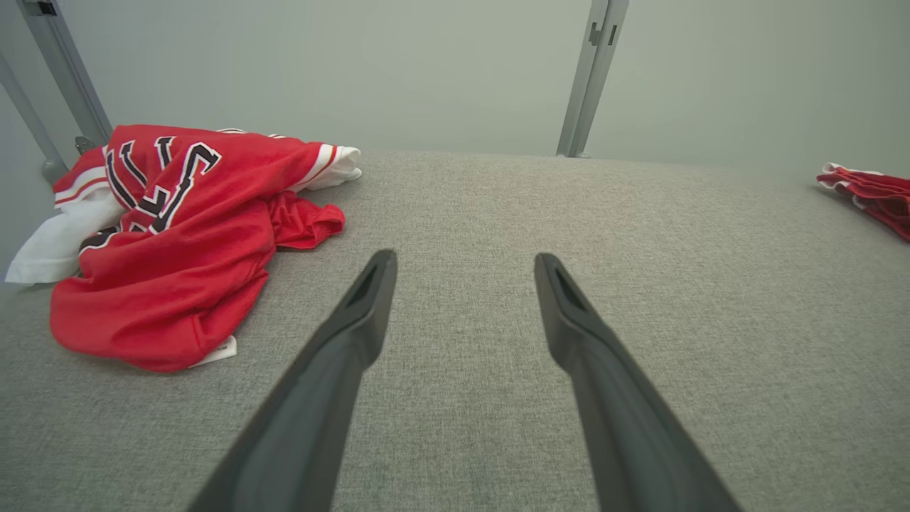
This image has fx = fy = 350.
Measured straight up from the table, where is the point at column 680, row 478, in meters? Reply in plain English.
It's 0.12 m up.
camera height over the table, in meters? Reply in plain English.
It's 0.18 m up.
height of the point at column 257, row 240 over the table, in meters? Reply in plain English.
Its height is 0.03 m.
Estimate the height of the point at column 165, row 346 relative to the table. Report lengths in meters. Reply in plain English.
Its height is 0.02 m.
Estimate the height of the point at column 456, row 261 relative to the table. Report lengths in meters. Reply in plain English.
Its height is 0.00 m.
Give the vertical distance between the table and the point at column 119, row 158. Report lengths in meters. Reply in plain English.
It's 0.06 m up.
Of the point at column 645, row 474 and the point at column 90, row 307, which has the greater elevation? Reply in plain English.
It's the point at column 645, row 474.
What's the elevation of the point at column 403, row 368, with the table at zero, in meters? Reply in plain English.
It's 0.00 m up.
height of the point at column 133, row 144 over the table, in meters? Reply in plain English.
Its height is 0.07 m.
